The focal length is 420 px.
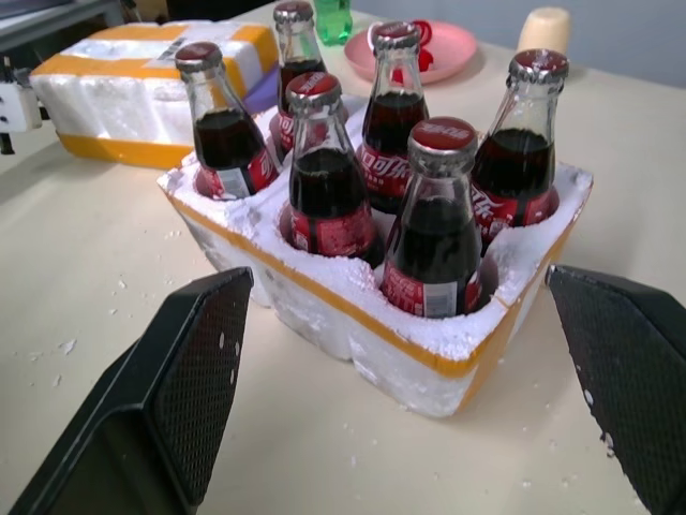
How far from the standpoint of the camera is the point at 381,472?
257 millimetres

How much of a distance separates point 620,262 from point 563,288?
0.31m

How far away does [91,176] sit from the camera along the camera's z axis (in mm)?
505

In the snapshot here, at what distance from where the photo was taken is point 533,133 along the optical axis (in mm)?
214

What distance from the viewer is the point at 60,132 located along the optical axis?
1.699ft

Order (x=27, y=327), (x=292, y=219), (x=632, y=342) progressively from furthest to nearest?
(x=27, y=327), (x=292, y=219), (x=632, y=342)

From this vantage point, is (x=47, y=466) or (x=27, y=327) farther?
(x=27, y=327)

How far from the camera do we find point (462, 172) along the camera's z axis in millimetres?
170

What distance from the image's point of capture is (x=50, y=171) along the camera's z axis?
52.1 centimetres

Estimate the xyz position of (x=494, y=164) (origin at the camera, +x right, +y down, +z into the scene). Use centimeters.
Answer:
(8.6, -5.0, 22.8)

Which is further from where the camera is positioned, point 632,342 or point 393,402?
point 393,402

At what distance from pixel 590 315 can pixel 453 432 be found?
0.695 feet

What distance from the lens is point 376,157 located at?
0.908 feet

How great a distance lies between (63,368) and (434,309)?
0.29m

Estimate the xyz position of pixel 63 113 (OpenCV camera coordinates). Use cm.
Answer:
(-32.3, -17.1, 49.6)

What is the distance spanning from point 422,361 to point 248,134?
0.592 ft

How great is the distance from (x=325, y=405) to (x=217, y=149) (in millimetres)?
184

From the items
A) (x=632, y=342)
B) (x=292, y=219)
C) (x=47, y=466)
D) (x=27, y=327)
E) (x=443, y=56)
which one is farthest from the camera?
(x=443, y=56)

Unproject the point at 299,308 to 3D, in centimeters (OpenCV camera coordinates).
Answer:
(-2.4, 3.3, 27.3)

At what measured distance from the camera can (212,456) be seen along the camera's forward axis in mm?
74

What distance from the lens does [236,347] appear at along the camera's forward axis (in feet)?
0.29

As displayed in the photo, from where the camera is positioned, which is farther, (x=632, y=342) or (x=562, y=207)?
(x=562, y=207)

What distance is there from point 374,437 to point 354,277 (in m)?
0.12
